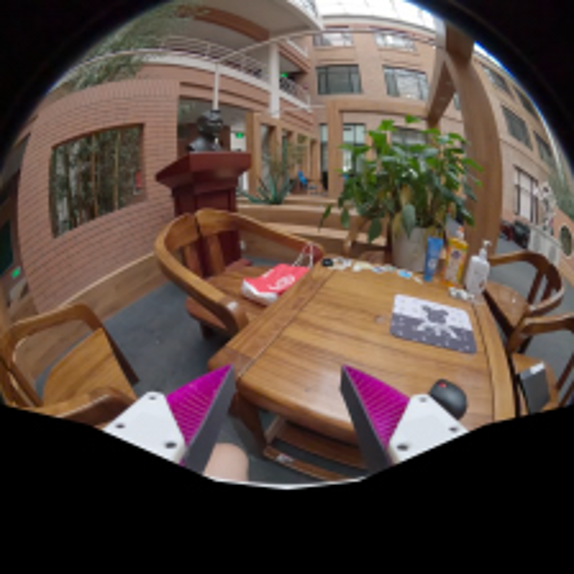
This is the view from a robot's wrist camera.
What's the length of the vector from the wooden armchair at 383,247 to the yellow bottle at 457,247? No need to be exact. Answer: ~1.14 meters
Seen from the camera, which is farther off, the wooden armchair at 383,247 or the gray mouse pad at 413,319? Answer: the wooden armchair
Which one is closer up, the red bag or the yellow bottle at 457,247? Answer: the yellow bottle
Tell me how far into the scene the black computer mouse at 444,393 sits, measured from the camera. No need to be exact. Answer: ~0.28 meters
